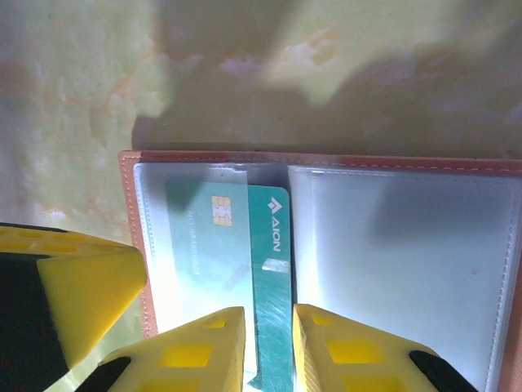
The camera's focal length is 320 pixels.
**Question:** Across the image, toward the open card holder located at 326,162, which way does the teal credit card located at 204,238 need to go? Left or right?
**Answer:** right

**Question:** Image question: is the open card holder located at 326,162 up or down from the teal credit card located at 204,238?
**Answer:** up

**Question:** Would advancing the gripper 2 cm along its pointing direction carry the fingertips beyond the point level with the teal credit card located at 204,238? (Y/N)
**Answer:** N

**Question:** After the gripper moves 7 cm in its pointing direction, are the fingertips beyond the point level with the open card holder located at 326,162? (Y/N)
**Answer:** Y

